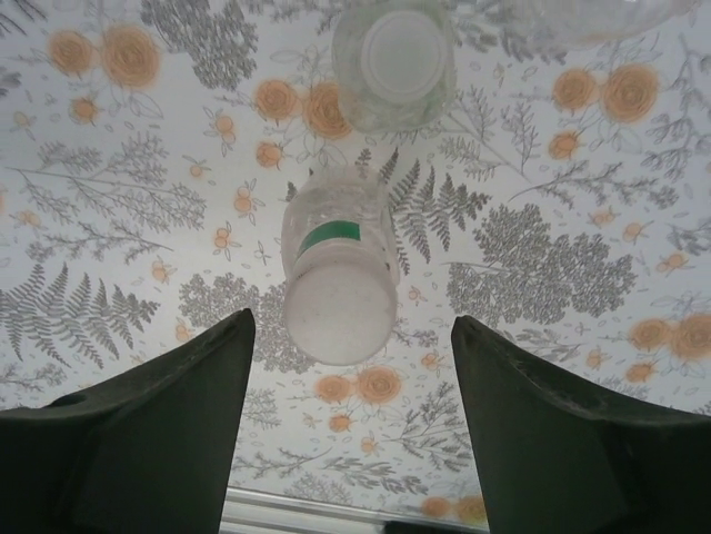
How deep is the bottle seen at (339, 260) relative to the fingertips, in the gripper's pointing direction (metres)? 0.017 metres.
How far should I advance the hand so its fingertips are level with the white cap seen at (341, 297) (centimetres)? 0.7 centimetres.
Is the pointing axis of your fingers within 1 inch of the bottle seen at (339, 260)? Yes.
